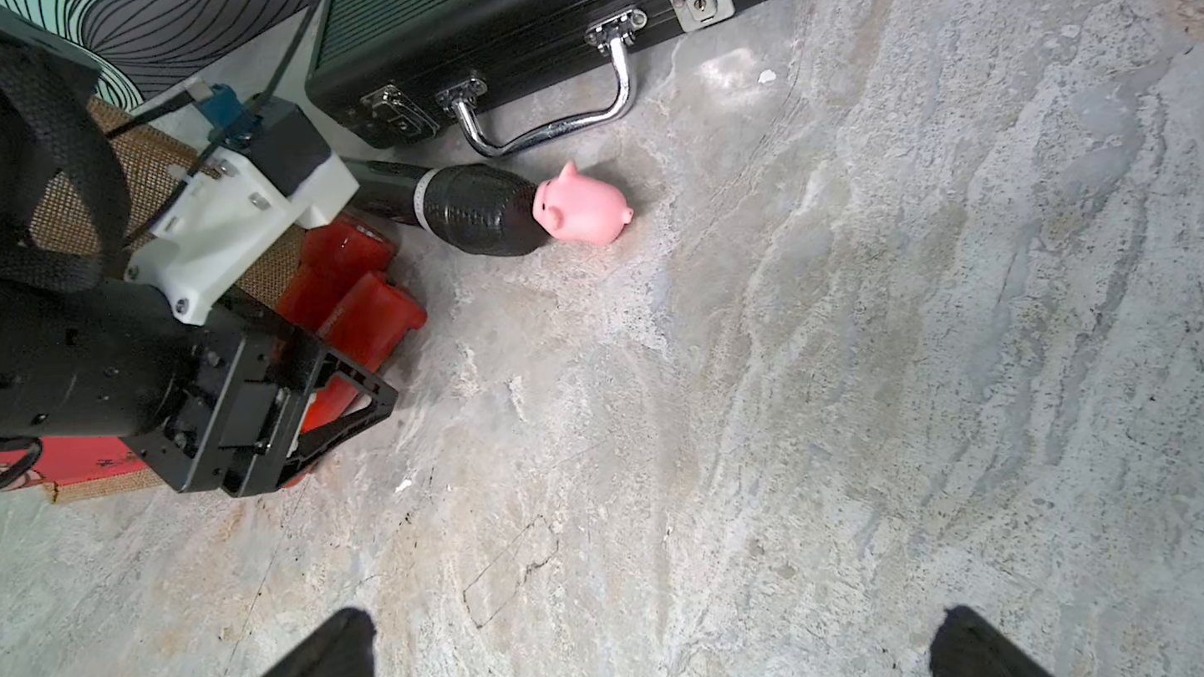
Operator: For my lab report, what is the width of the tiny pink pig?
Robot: approximately 4.4 cm
